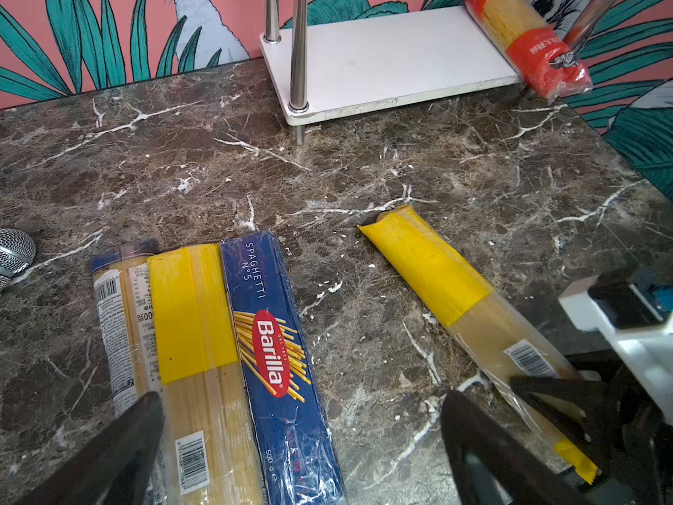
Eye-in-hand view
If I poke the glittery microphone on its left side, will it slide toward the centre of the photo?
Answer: Yes
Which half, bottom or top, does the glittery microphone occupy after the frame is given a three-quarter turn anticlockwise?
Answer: Top
